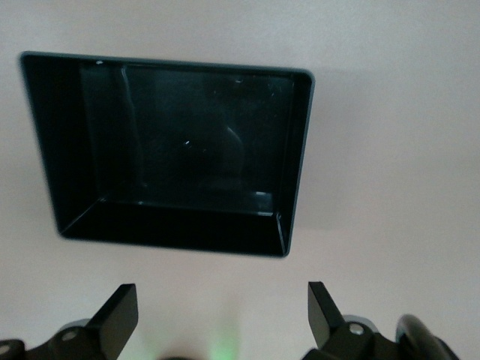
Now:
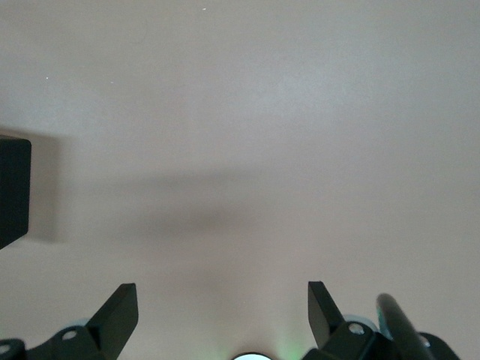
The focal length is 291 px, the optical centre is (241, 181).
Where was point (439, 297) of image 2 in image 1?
[396, 323]
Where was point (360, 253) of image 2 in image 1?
[308, 273]
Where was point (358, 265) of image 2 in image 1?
[304, 285]
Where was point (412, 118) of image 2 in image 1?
[399, 110]
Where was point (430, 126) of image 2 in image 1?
[423, 124]
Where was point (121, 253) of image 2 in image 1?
[19, 249]
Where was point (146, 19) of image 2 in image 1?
out of view
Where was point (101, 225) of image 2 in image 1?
out of view
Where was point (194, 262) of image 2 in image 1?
[107, 265]
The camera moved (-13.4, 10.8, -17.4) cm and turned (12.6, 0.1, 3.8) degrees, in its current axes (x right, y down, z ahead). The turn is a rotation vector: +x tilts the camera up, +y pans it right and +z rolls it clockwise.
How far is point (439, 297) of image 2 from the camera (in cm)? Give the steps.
Match in image 1: (396, 323)
Lens distortion: small
Without the rotation = (396, 323) rotated by (-12.6, -0.1, -3.8) degrees = (430, 400)
Shift in y = 400 - 297 = 103 px
Pixels from centre = 400 - 181 = 219 px
Depth = (focal length * move down - pixels from centre * move ahead) / shift = (291 * 10.8 - 219 * (-17.4)) / 103 = (3142.8 - (-3810.6)) / 103 = 6953.4 / 103 = 67.5 cm
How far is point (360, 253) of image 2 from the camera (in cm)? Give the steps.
Match in image 1: (308, 273)
Lens distortion: small
Without the rotation = (308, 273) rotated by (-12.6, -0.1, -3.8) degrees = (323, 345)
Shift in y = 345 - 253 = 92 px
Pixels from centre = 345 - 181 = 164 px
Depth = (focal length * move down - pixels from centre * move ahead) / shift = (291 * 10.8 - 164 * (-17.4)) / 92 = (3142.8 - (-2853.6)) / 92 = 5996.4 / 92 = 65.2 cm
